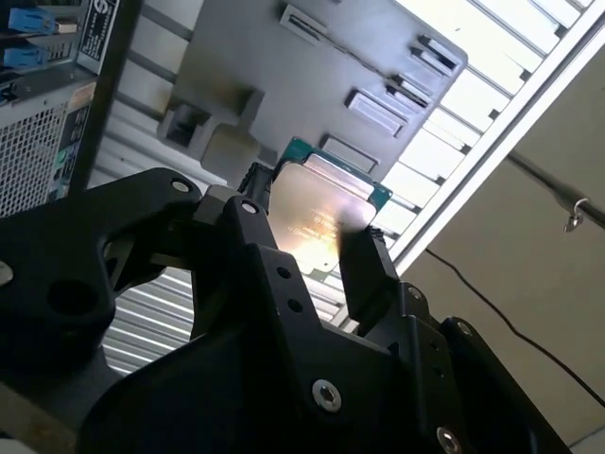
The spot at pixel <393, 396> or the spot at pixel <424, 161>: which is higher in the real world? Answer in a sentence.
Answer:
The spot at pixel <393, 396> is higher.
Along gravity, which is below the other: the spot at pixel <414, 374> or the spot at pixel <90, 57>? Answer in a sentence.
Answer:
It's the spot at pixel <90, 57>.
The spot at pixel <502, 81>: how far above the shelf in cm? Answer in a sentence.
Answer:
It's 0.0 centimeters up.
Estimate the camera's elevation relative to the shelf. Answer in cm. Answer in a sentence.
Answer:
It's 35.7 centimeters up.
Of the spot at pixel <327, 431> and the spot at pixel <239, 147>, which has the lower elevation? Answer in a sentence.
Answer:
The spot at pixel <239, 147> is lower.
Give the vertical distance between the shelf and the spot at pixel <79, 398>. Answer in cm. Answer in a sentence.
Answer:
It's 32.1 centimeters up.
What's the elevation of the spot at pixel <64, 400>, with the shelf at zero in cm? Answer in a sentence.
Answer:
Its height is 32.2 centimeters.
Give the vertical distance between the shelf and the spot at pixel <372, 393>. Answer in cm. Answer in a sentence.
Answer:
It's 31.1 centimeters up.
